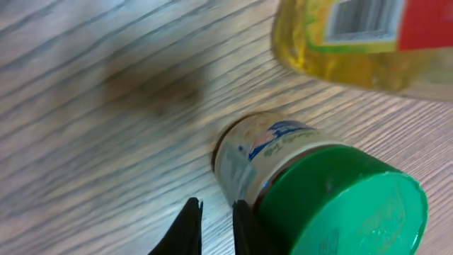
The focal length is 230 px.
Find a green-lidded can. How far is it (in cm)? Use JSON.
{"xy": [343, 207], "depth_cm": 7.6}
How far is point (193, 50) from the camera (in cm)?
12.4
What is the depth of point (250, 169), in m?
0.11
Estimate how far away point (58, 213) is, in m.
0.13
